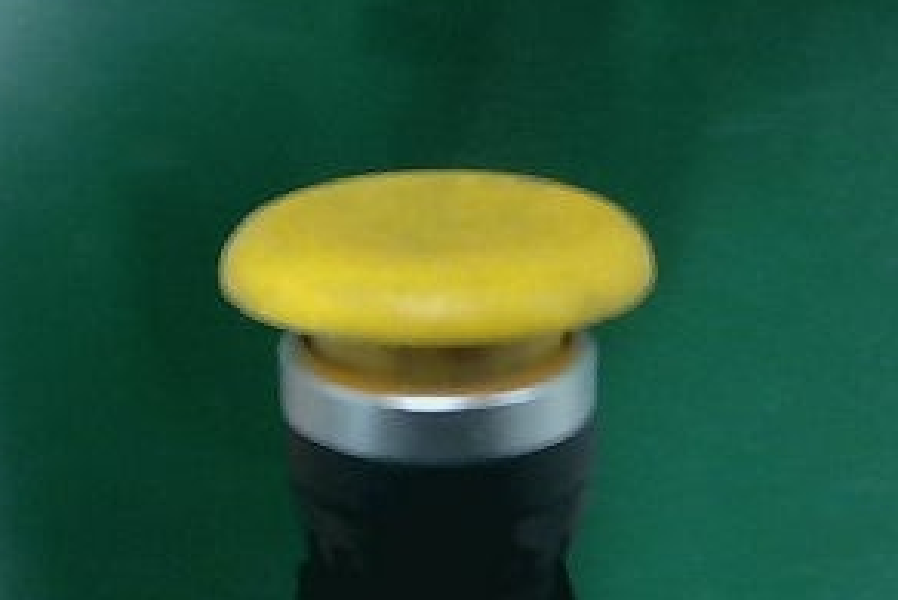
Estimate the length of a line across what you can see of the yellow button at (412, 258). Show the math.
Real span: about 4.3 cm
Opposite edges: (222, 258), (653, 258)
Apparent span = 653 - 222 = 431 px
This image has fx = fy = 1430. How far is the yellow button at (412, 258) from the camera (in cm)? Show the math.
Depth = focal length * real span / apparent span = 1430 * 4.3 / 431 = 14.3 cm
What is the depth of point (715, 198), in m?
0.20
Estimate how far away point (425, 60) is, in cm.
18.7
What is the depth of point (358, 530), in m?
0.14
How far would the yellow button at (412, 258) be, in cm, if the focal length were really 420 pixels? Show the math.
Depth = focal length * real span / apparent span = 420 * 4.3 / 431 = 4.2 cm
